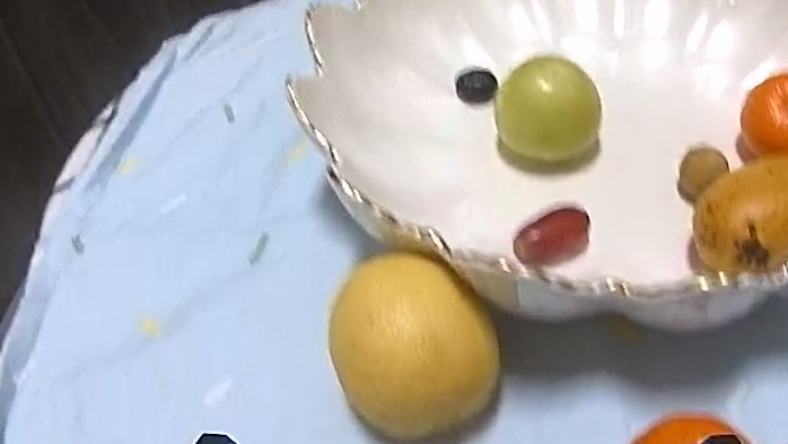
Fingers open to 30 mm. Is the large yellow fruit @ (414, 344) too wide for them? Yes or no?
yes

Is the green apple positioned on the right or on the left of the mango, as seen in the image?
left

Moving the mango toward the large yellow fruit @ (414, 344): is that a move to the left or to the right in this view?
left

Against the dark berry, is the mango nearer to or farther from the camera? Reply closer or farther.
closer

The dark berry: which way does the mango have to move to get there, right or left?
left

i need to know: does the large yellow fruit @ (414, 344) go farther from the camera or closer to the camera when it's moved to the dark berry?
farther

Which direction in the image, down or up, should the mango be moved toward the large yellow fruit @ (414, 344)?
down

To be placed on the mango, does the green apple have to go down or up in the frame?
down

